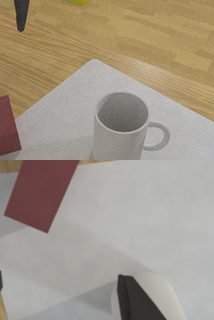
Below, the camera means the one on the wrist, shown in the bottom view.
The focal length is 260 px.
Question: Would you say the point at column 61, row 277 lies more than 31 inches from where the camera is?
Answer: No.

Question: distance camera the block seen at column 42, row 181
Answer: Roughly 8.9 inches.

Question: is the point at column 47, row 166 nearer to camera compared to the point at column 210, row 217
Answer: Yes.

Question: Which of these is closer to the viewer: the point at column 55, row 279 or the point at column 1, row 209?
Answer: The point at column 1, row 209.

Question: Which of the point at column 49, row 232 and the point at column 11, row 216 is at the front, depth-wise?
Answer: The point at column 11, row 216.

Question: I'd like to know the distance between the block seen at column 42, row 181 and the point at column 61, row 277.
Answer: Roughly 5.7 inches.

